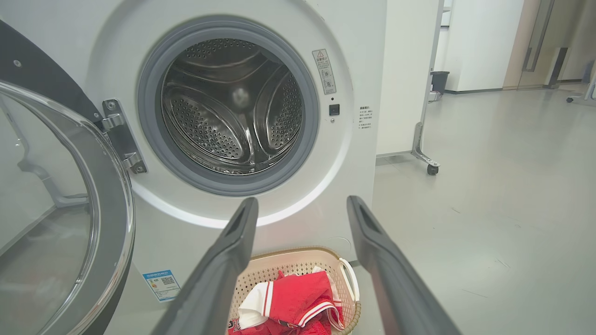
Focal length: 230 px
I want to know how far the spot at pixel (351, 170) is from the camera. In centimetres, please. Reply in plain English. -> The camera is separated from the spot at pixel (351, 170) by 52.4 centimetres.
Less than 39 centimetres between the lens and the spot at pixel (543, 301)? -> no
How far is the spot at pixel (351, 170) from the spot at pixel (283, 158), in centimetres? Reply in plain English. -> The real-world distance between the spot at pixel (351, 170) and the spot at pixel (283, 158) is approximately 15.8 centimetres.
